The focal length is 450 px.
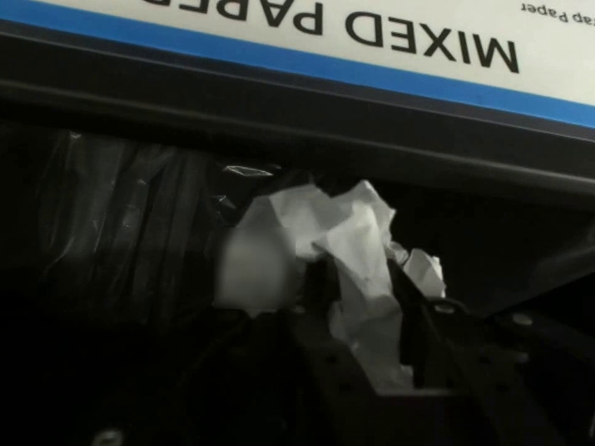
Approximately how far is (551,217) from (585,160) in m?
0.083

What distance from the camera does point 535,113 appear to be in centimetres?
17.7

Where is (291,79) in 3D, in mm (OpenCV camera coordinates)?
(-2, -49, 156)

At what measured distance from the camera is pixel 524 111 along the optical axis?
176 mm

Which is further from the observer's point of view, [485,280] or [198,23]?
[485,280]

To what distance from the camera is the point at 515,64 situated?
186 millimetres

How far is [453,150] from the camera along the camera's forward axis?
0.160m

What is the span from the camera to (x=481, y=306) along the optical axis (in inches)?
13.95

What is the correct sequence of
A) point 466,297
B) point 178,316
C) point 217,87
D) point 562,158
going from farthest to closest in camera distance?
1. point 178,316
2. point 466,297
3. point 562,158
4. point 217,87

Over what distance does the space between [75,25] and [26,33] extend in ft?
0.050

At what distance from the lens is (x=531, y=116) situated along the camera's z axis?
17.6cm

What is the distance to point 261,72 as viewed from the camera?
0.507 ft

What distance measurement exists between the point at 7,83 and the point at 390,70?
12.8 cm

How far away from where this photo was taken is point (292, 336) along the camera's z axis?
0.110 metres

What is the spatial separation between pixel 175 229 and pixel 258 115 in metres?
0.388

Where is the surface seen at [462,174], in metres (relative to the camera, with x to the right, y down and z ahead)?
(0.057, -0.017, 0.163)

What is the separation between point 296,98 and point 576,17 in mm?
144

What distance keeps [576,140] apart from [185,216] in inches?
16.41

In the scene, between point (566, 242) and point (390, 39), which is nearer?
point (390, 39)

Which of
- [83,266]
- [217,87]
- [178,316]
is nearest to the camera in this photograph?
[217,87]

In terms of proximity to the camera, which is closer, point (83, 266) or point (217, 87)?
point (217, 87)

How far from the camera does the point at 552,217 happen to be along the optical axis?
0.247m

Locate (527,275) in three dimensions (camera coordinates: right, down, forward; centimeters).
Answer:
(14.5, 3.3, 29.8)
